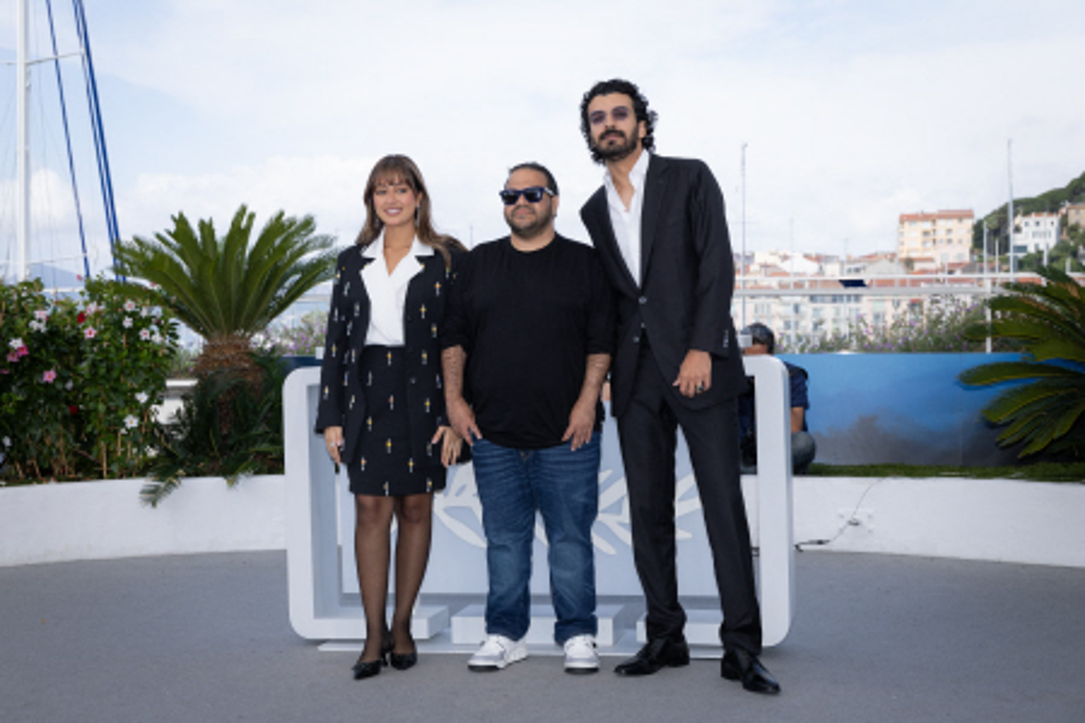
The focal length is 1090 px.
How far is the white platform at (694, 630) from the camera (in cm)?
426.2
